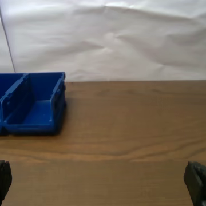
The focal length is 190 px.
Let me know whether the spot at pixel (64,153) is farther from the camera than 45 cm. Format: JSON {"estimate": false}
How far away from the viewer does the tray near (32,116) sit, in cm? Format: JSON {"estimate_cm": 43.7}
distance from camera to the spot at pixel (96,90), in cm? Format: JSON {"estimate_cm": 55.9}
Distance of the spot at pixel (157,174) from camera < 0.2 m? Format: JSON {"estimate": false}
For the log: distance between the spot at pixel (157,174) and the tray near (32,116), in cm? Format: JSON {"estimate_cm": 30.0}
